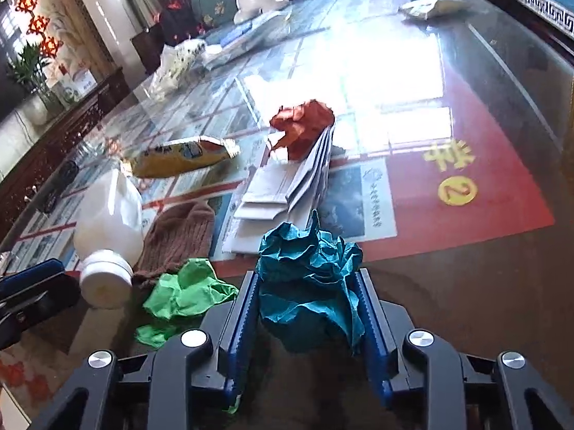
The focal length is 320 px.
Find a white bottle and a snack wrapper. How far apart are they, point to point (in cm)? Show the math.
White bottle: at (107, 229), depth ≈ 20.0 cm
Snack wrapper: at (176, 157), depth ≈ 27.0 cm
Difference across the image ≈ 6.6 cm
Depth difference = 27.0 − 20.0 = 7.0 cm
Total distance = √(difference across the image² + depth difference²) = √(6.6² + 7.0²) = 9.6 cm
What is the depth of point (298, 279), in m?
0.12
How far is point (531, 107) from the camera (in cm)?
20.6
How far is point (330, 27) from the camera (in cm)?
55.4
